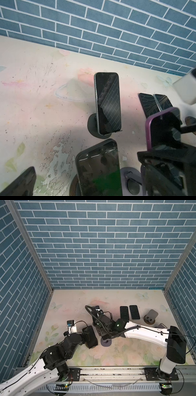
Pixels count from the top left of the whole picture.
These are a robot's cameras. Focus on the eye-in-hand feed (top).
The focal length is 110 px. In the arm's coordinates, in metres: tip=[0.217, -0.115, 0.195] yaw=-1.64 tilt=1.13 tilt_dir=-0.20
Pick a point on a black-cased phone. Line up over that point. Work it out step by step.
Black-cased phone: pixel (99, 169)
Spot straight below the gripper: (64, 187)
Gap right in the image ~ 0.037 m
Gap up in the image ~ 0.014 m
Image right, in the arm's axes = (cos(yaw), sin(yaw)) = (cos(-1.64), sin(-1.64)) = (-0.069, -0.998)
Image up, in the arm's axes = (-sin(yaw), cos(yaw)) = (0.998, -0.069)
Move = gap right * image right + gap up * image up = 0.037 * (-0.069, -0.998) + 0.014 * (0.998, -0.069) = (0.011, -0.038) m
Target = tip + move = (0.217, -0.115) + (0.011, -0.038) = (0.228, -0.153) m
Length of the move = sqrt(0.011**2 + (-0.038)**2) = 0.040 m
Lined up before moving (within 0.02 m)? 0.040 >= 0.02, so no
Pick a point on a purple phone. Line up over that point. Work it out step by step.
Purple phone: pixel (158, 125)
Spot straight below the gripper: (64, 187)
Gap right in the image ~ 0.113 m
Gap up in the image ~ 0.062 m
Image right, in the arm's axes = (cos(yaw), sin(yaw)) = (cos(-1.64), sin(-1.64)) = (-0.069, -0.998)
Image up, in the arm's axes = (-sin(yaw), cos(yaw)) = (0.998, -0.069)
Move = gap right * image right + gap up * image up = 0.113 * (-0.069, -0.998) + 0.062 * (0.998, -0.069) = (0.054, -0.117) m
Target = tip + move = (0.217, -0.115) + (0.054, -0.117) = (0.271, -0.232) m
Length of the move = sqrt(0.054**2 + (-0.117)**2) = 0.129 m
Lined up before moving (within 0.02 m)? 0.129 >= 0.02, so no
